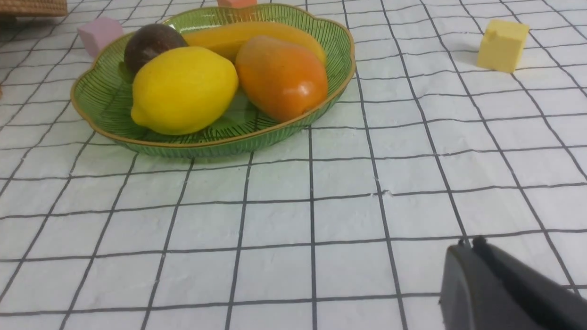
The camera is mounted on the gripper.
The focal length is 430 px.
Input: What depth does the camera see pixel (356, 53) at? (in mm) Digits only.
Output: 461
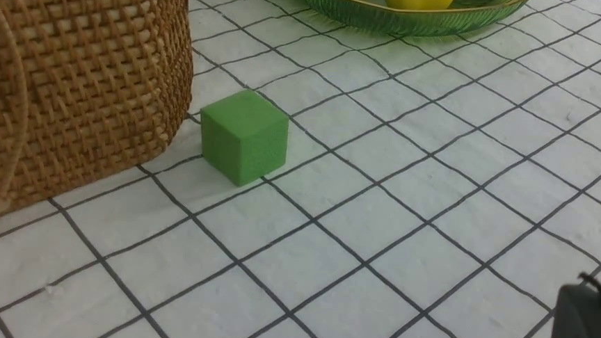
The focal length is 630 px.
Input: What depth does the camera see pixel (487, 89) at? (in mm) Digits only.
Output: 464
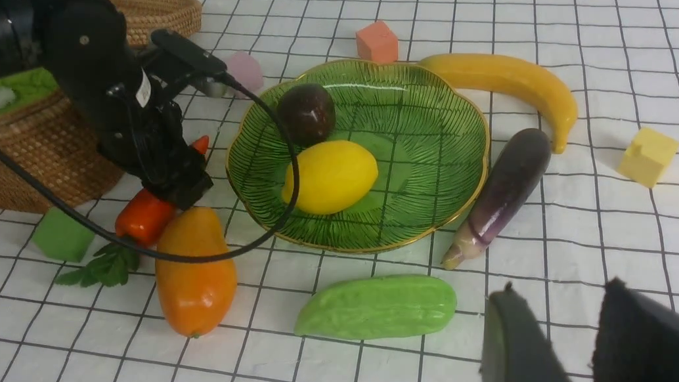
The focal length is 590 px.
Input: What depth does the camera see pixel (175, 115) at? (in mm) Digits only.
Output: 494
